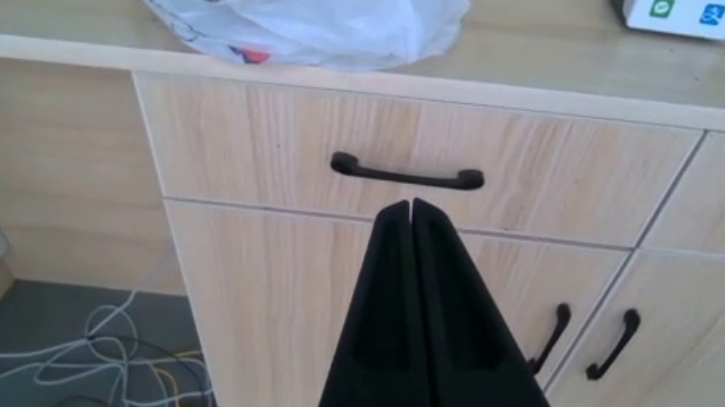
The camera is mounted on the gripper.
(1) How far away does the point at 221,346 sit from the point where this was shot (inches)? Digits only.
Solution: 25.2
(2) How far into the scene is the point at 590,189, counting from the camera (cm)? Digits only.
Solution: 43.6
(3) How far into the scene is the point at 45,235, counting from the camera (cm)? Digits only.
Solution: 123.6
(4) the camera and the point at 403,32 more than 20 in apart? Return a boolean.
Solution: false
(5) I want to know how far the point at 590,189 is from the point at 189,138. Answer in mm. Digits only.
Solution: 334
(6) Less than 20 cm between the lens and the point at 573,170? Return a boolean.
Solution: false
